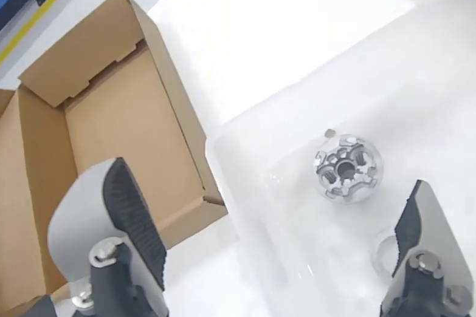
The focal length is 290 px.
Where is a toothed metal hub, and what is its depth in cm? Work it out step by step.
Pixel: (349, 167)
Edges: (315, 154), (377, 183)
Size in pixels = sqrt((377 - 315)^2 + (183 - 154)^2) = 68 px
True size: about 5.4 cm
Distance = focal length * true size / size in pixels = 290 * 5.4 / 68 = 23.0 cm
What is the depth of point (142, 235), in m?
0.101
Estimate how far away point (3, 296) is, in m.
0.359
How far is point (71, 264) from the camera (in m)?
0.089
